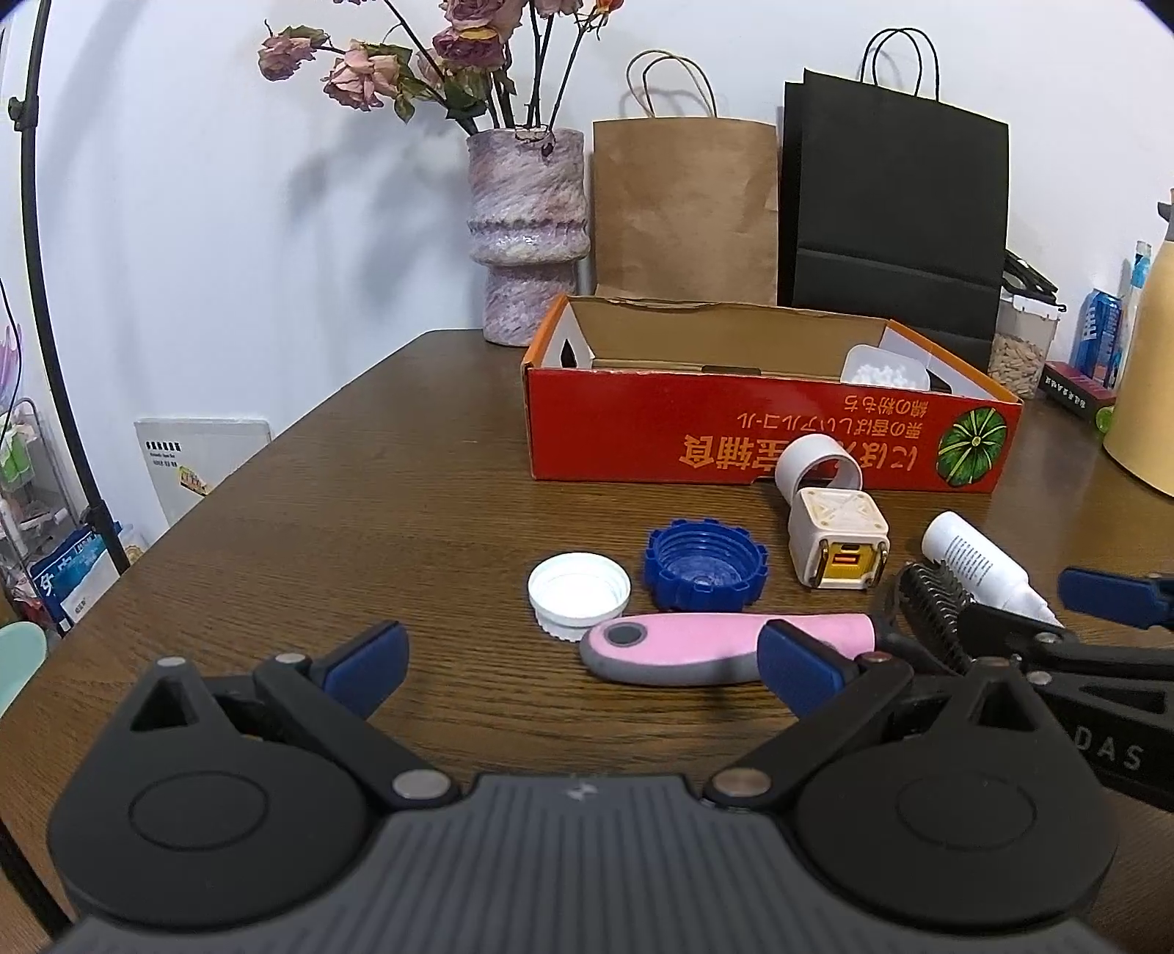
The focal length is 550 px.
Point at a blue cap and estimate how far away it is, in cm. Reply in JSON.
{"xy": [705, 566], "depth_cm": 23.5}
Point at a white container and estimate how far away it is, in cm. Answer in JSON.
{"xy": [885, 371], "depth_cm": 35.2}
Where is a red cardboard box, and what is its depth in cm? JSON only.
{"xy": [764, 441], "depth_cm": 30.5}
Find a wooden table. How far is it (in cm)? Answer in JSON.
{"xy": [412, 478], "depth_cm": 33.6}
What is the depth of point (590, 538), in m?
0.279
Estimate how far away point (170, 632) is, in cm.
20.6
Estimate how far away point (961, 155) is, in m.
0.398
